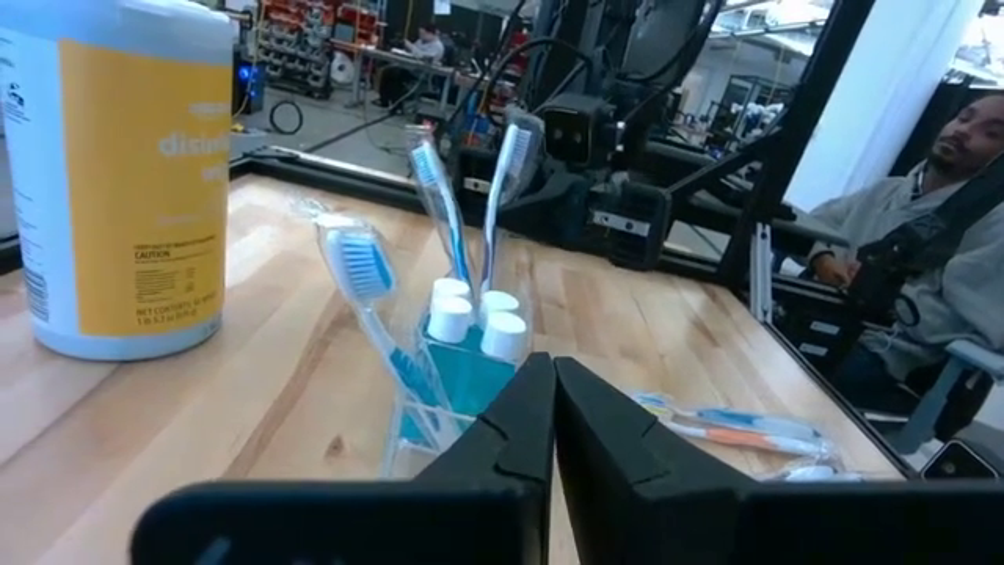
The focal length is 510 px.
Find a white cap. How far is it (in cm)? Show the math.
Pixel: (504, 342)
Opposite edges: (500, 357), (511, 313)
Apparent size = √((511 - 500)² + (357 - 313)²) = 45 px
Real size ≈ 2.7 cm
Distance from the camera = focal length × real size / apparent size = 510 × 2.7 / 45 = 30.6 cm
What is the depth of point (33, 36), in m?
0.242
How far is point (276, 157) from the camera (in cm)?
75.0
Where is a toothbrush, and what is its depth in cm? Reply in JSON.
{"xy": [513, 151], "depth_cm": 36.0}
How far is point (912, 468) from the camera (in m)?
0.431
